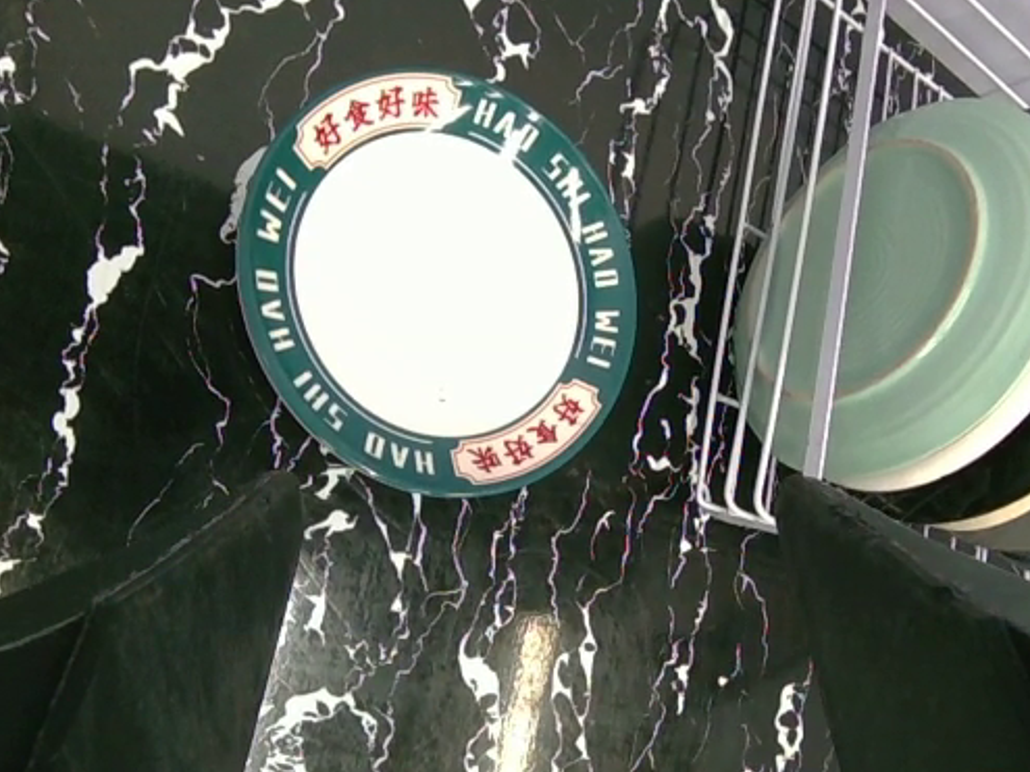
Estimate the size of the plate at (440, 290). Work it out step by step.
Real span ≈ 19.6 cm
Edges: (410, 72), (463, 495)
Apparent span = √((463 − 410)² + (495 − 72)²) = 426 px
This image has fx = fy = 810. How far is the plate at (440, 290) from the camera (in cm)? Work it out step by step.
Distance from the camera = focal length × real span / apparent span = 810 × 19.6 / 426 = 37.3 cm
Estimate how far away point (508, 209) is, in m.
0.411
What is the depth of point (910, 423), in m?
0.351
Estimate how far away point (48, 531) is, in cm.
29.9
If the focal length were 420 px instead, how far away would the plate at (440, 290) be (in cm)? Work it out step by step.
Distance from the camera = focal length × real span / apparent span = 420 × 19.6 / 426 = 19.3 cm
